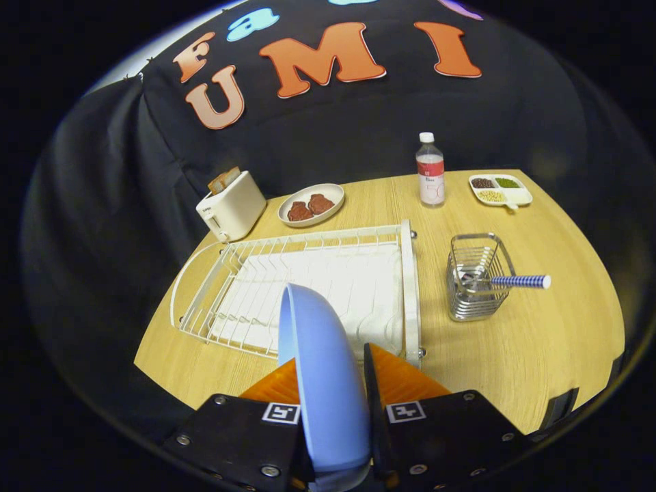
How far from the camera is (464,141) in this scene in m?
0.527

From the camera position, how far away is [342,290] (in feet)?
1.161

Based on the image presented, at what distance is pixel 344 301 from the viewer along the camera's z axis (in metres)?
0.335

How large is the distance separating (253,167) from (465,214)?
0.767m

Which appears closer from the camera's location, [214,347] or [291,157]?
[214,347]

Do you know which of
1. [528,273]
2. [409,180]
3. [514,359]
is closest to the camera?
[514,359]

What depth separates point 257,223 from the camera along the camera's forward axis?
66.0 centimetres

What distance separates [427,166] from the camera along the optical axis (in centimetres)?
38.1

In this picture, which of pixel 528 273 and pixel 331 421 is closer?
pixel 331 421

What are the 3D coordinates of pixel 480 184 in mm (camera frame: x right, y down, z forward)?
(378, -182, 447)

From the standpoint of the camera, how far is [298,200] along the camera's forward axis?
0.654 metres

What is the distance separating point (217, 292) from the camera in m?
0.459

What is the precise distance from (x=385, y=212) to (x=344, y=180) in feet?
1.090

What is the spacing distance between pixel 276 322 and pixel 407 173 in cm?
63.8

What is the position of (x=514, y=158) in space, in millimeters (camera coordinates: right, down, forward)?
(611, -350, 489)

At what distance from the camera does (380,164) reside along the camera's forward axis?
681mm

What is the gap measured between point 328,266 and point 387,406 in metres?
0.347
